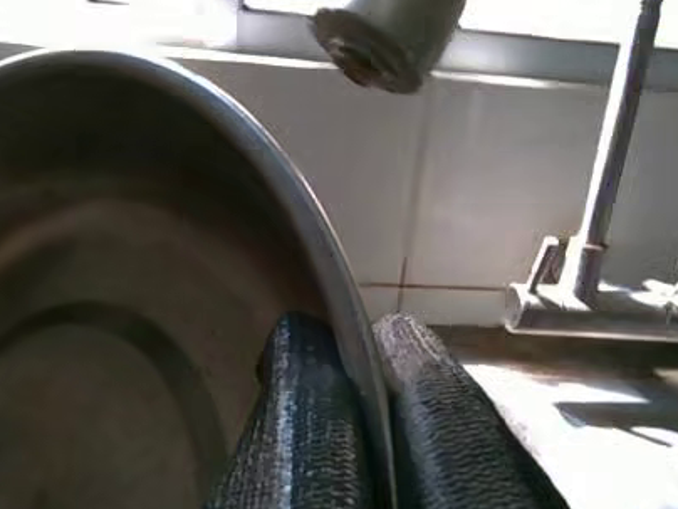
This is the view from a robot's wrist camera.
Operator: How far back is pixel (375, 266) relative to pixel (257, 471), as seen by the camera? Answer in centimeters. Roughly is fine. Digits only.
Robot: 48
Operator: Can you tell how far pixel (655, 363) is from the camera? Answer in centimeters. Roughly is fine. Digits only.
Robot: 55
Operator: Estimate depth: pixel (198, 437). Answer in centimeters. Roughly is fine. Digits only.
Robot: 13
